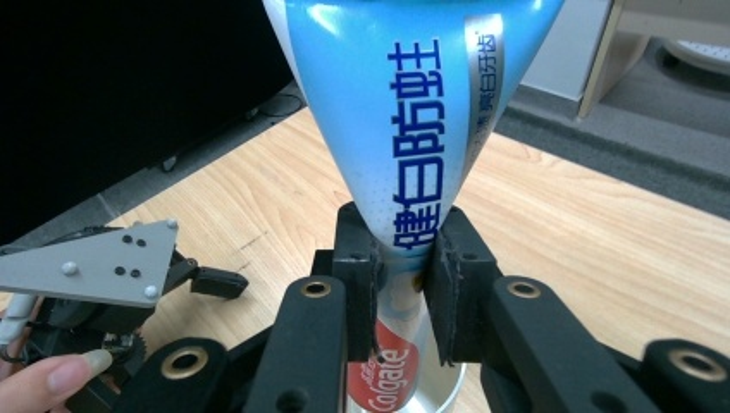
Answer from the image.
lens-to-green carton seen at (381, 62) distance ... not in this picture
